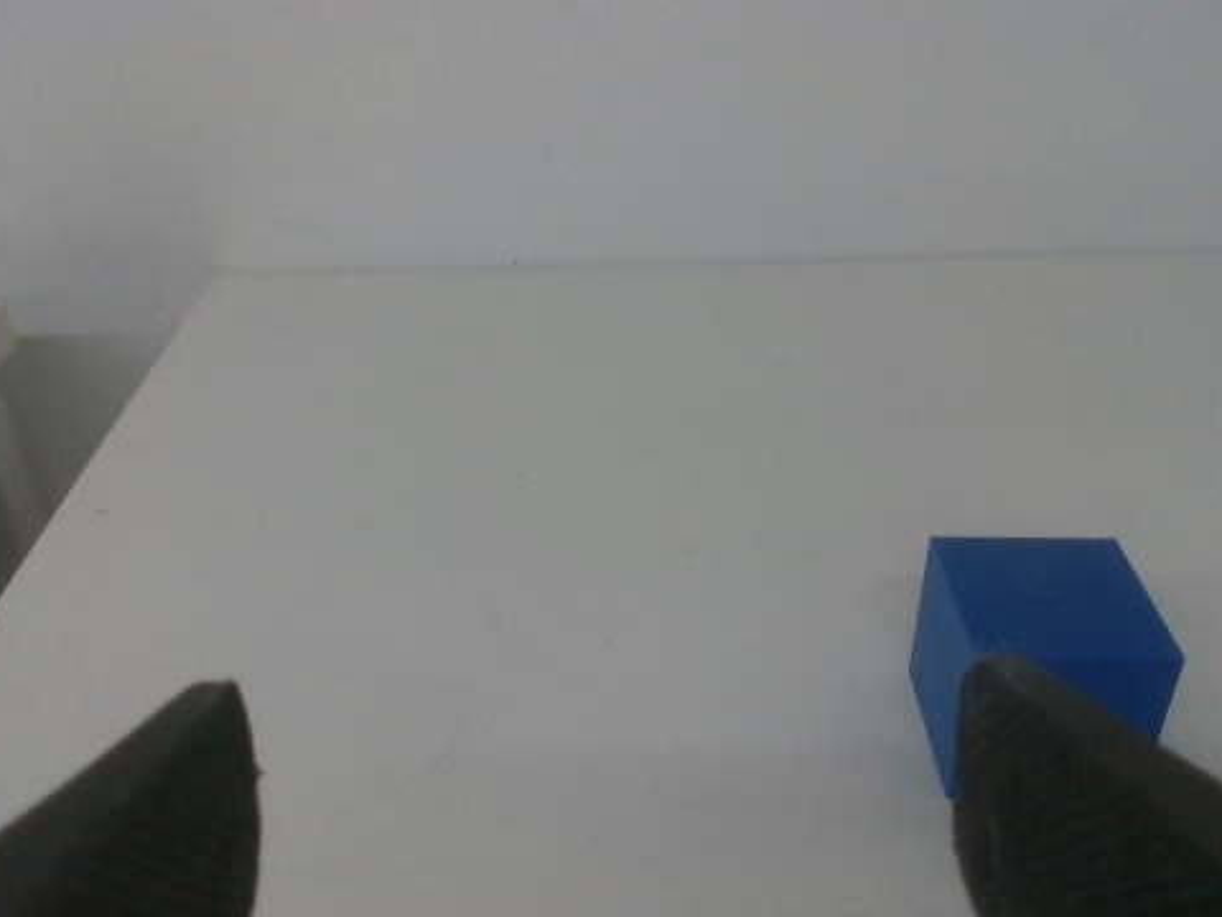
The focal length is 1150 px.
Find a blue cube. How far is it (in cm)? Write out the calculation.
Position in the image: (1032, 597)
Endpoints: (913, 675), (1153, 608)
Span in the image = √((1153 - 913)² + (675 - 608)²) = 249 px
Physical span ≈ 7.0 cm
Depth = focal length · physical span / span in the image = 1150 · 7.0 / 249 = 32.3 cm
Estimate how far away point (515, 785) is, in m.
0.324
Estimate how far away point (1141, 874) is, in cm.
8.4
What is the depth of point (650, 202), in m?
0.608
